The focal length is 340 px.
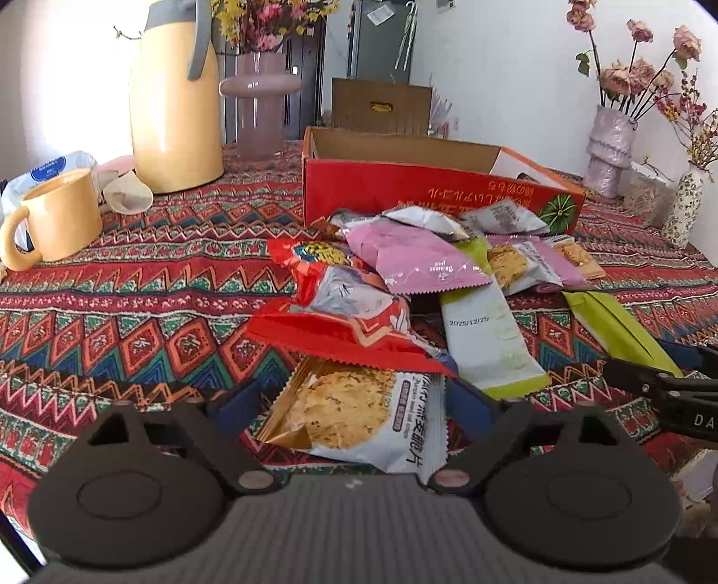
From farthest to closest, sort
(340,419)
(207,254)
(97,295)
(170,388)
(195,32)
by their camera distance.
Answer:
(195,32) → (207,254) → (97,295) → (170,388) → (340,419)

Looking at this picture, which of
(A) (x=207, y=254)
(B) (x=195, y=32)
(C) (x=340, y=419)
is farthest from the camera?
(B) (x=195, y=32)

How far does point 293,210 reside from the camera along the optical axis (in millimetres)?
356

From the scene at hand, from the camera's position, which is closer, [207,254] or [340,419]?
[340,419]

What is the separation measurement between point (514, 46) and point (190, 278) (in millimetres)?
1672

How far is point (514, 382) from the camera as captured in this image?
0.491 ft

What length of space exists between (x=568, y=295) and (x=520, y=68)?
146.2cm

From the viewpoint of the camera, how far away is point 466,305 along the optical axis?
0.20m

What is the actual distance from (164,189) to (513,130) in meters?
1.46

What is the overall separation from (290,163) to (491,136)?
1383 mm

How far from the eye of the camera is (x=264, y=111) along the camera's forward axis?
50.2 cm

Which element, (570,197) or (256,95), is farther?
(256,95)

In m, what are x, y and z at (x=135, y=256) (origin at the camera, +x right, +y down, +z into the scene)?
(-0.204, -0.040, 0.262)

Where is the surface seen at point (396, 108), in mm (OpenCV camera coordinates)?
(163, -744, 1157)

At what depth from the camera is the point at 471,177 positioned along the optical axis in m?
0.29

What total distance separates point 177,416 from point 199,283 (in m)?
0.18

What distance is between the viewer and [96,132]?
1.84 metres

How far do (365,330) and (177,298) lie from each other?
0.15 m

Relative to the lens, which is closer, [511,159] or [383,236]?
[383,236]

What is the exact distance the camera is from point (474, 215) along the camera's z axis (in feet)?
0.97

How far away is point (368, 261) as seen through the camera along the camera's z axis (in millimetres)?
205

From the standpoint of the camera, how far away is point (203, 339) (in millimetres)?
189

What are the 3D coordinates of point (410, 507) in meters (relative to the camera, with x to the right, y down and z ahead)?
(0.010, 0.037, 0.051)
